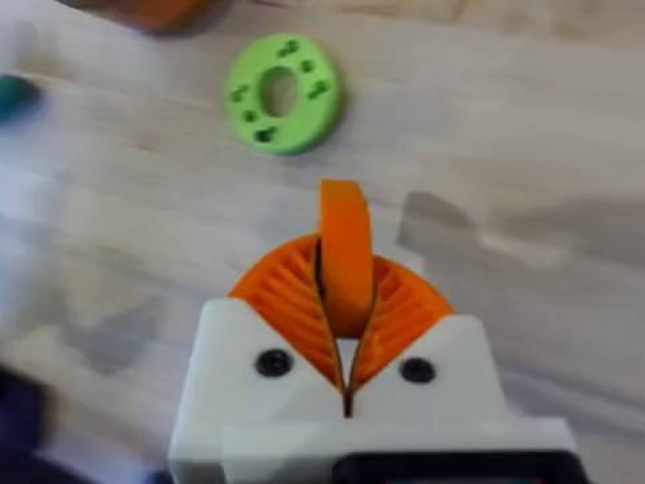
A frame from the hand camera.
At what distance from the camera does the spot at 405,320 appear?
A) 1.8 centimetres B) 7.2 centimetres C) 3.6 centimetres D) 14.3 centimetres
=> D
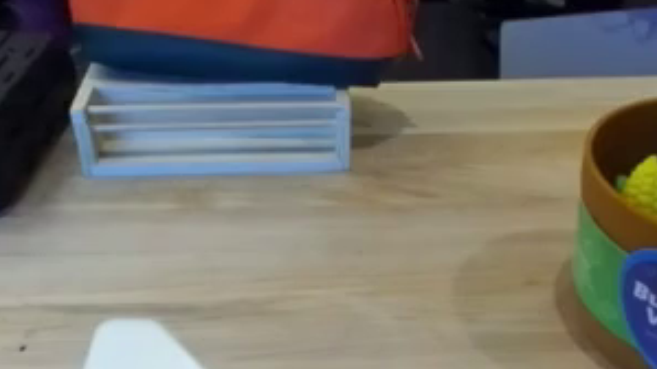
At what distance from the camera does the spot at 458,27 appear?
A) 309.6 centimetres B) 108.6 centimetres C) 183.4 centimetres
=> C
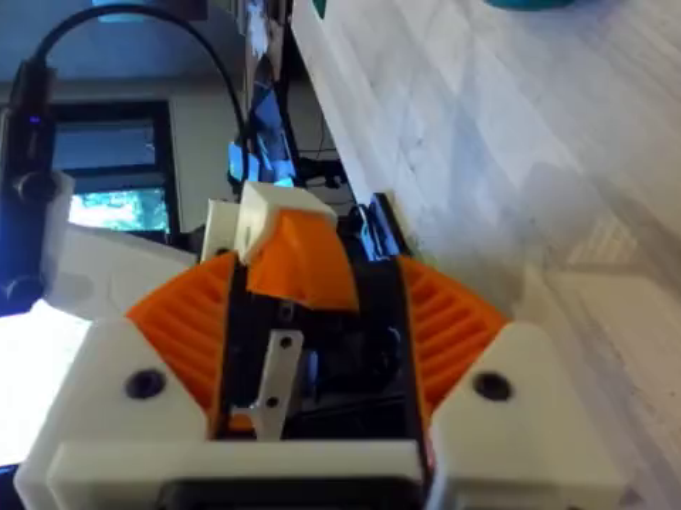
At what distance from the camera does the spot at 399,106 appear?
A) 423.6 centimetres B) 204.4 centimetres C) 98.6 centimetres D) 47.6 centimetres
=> D
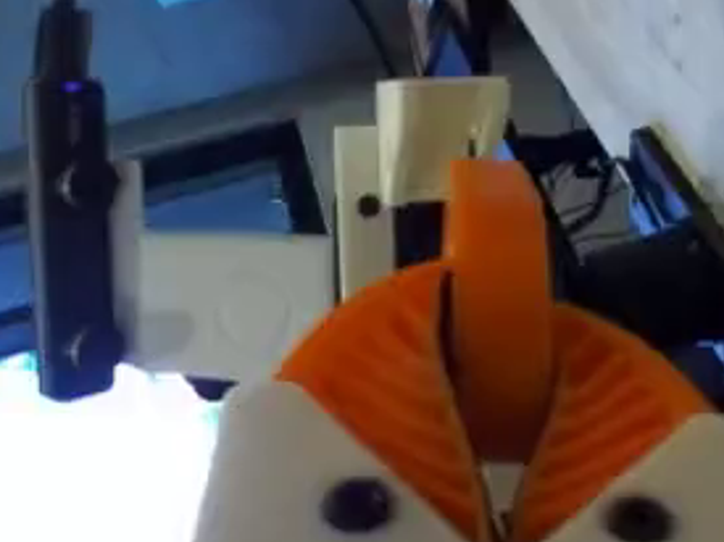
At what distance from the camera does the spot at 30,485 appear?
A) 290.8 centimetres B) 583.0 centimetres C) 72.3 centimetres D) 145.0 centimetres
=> A
